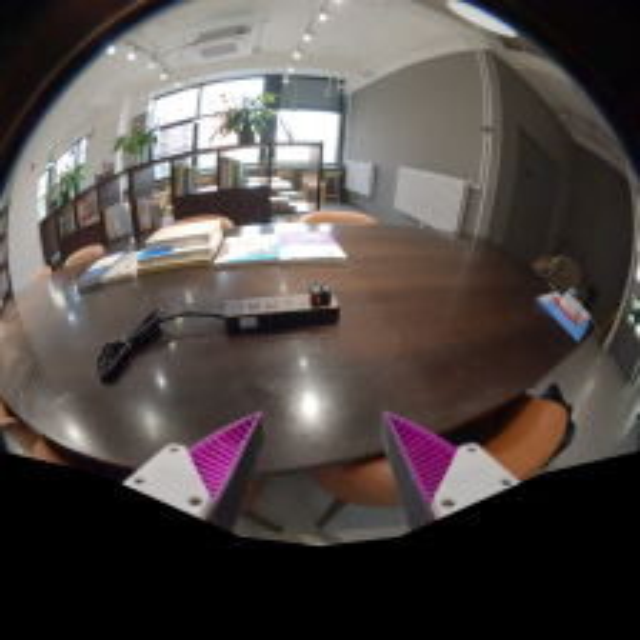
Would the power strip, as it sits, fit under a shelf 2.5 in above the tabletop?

yep

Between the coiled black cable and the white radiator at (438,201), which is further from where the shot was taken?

I'd go with the white radiator.

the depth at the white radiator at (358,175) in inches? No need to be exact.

Somewhere near 187 in.

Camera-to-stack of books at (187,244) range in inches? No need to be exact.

Approximately 27 in.

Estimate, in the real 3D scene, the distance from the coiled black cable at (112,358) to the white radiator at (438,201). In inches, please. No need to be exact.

About 131 in, straight-line.

